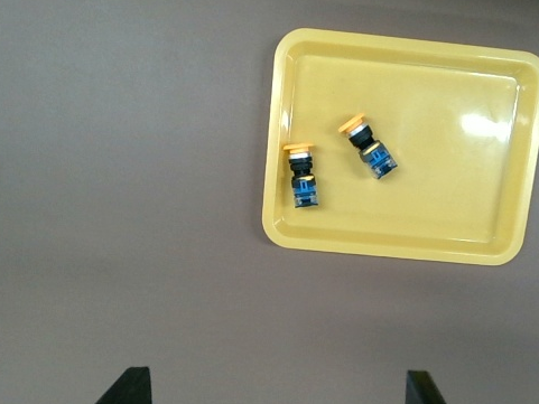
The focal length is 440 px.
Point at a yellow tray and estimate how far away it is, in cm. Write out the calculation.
Position in the image: (456, 111)
Edge pixels: (269, 135), (534, 162)
Apparent span = sqrt((534 - 269)**2 + (162 - 135)**2) = 266 px
Physical span ~ 33.4 cm
Depth = focal length * physical span / apparent span = 440 * 33.4 / 266 = 55.2 cm
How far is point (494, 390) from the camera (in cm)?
60.2
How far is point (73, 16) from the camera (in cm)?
52.9
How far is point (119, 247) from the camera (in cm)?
57.0
